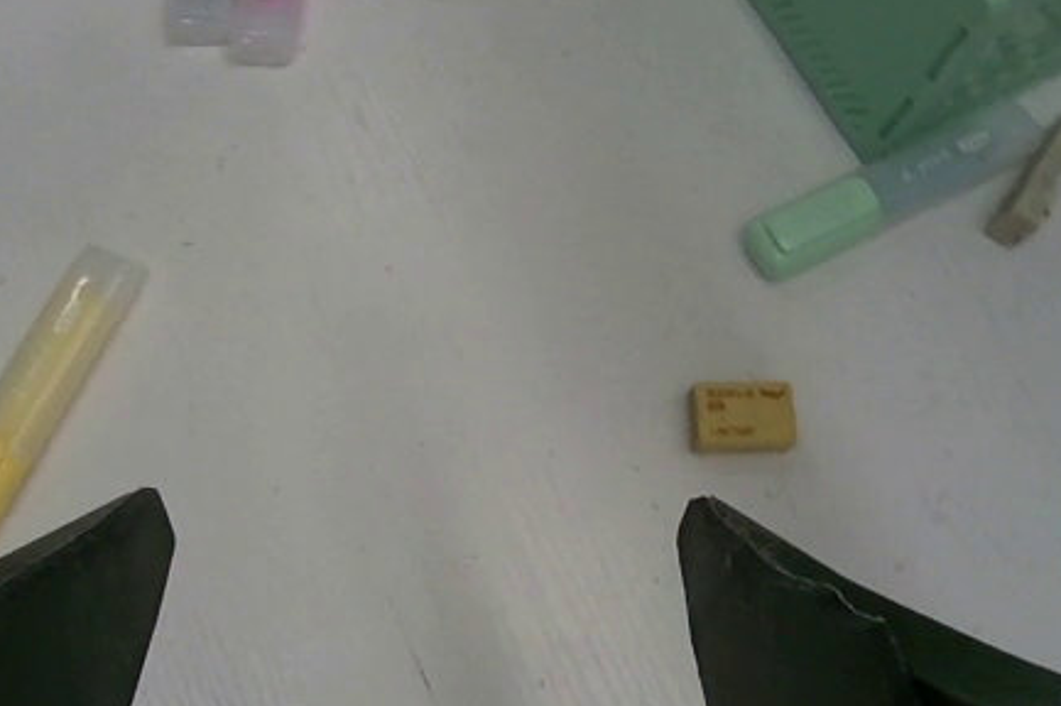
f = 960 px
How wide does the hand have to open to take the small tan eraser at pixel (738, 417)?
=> Roughly 0.9 inches.
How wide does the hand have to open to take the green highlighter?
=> Roughly 0.8 inches.
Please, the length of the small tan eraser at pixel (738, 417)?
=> It's 1.3 inches long.
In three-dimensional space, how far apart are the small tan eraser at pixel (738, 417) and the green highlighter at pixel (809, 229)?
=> roughly 2.8 inches
